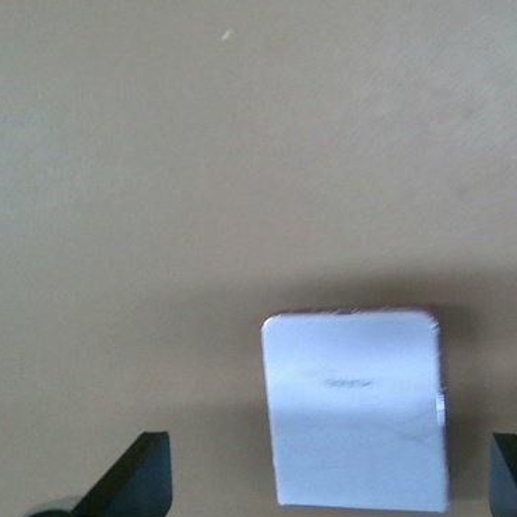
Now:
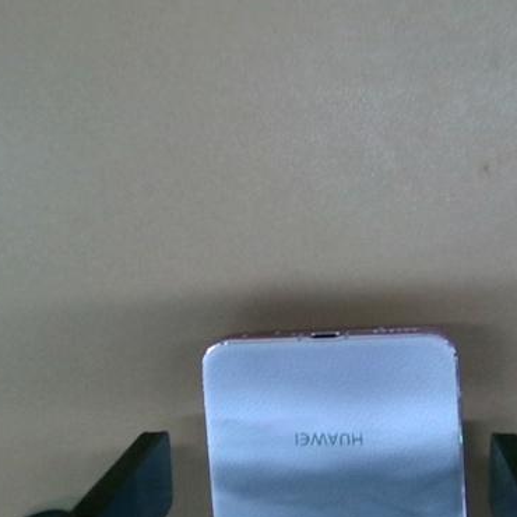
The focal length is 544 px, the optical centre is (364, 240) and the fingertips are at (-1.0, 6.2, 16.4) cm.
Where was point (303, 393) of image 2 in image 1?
[330, 352]
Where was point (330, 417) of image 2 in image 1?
[349, 369]
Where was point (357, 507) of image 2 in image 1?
[368, 430]
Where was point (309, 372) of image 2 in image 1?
[334, 337]
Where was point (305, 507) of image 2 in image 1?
[332, 429]
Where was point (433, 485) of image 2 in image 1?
[421, 415]
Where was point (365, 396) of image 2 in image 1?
[372, 354]
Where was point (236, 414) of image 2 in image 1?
[285, 365]
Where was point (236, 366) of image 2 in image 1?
[284, 334]
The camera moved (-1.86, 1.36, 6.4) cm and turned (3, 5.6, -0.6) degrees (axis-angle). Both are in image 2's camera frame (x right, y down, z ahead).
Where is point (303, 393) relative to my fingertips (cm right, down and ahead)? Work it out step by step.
Same point in image 1: (330, 352)
Lens distortion: small
Without the rotation = (330, 352) rotated by (-3, -5.6, 0.6) degrees = (274, 383)
Shift in x = 274 - 303 = -29 px
Pixels from centre = 274 - 364 = -90 px
Depth = (focal length * move right - pixels from centre * move ahead) / shift = (544 * (-1.86) - (-90) * 6.4) / (-29) = (-1011.84 - (-576)) / (-29) = -435.84 / (-29) = 15.0 cm
Right of the camera = (x - centre x) * depth / focal length = (303 - 364) * 15.0 / 544 = -1.7 cm
Down from the camera = (y - centre y) * depth / focal length = (393 - 240) * 15.0 / 544 = 4.2 cm
Offset = (right, down, depth) - fingertips = (-1.7, 4.2, 15.0) - (-1.0, 6.2, 16.4) = (-0.7, -2.0, -1.4) cm
Would the fingertips close on that exact spot? no
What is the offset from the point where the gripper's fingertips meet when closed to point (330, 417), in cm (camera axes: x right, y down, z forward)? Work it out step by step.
Same point in image 1: (349, 369)
Lens distortion: small
Without the rotation = (349, 369) rotated by (-3, -5.6, 0.6) degrees = (293, 400)
Shift in x = 293 - 330 = -37 px
Pixels from centre = 293 - 364 = -71 px
Depth = (focal length * move right - pixels from centre * move ahead) / shift = (544 * (-1.86) - (-71) * 6.4) / (-37) = (-1011.84 - (-454.4)) / (-37) = -557.44 / (-37) = 15.1 cm
Right of the camera = (x - centre x) * depth / focal length = (330 - 364) * 15.1 / 544 = -0.9 cm
Down from the camera = (y - centre y) * depth / focal length = (417 - 240) * 15.1 / 544 = 4.9 cm
Offset = (right, down, depth) - fingertips = (-0.9, 4.9, 15.1) - (-1.0, 6.2, 16.4) = (0.1, -1.3, -1.3) cm
Would the fingertips close on that exact spot? maybe
